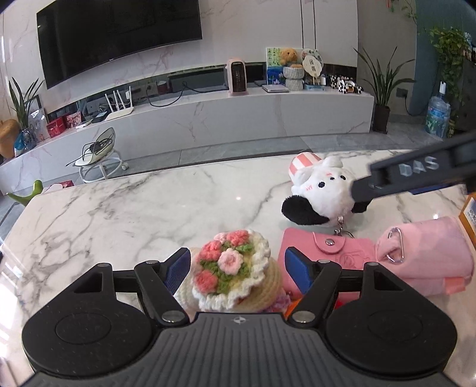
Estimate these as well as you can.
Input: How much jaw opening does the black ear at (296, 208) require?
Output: 2.6cm
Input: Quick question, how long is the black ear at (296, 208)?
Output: 4.4cm
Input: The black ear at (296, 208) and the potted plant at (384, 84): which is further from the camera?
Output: The potted plant
